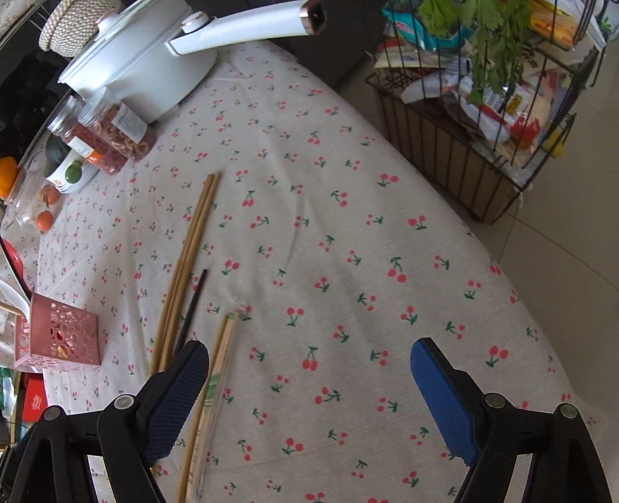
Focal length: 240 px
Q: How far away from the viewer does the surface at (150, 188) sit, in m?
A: 0.320 metres
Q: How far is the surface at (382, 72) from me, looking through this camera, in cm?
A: 37.6 centimetres
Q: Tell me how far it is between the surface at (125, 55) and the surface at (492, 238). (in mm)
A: 682 millimetres
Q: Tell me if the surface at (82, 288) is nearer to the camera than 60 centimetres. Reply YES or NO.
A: YES
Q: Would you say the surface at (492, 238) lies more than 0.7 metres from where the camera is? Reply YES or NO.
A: NO
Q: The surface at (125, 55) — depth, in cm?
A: 23.7 centimetres
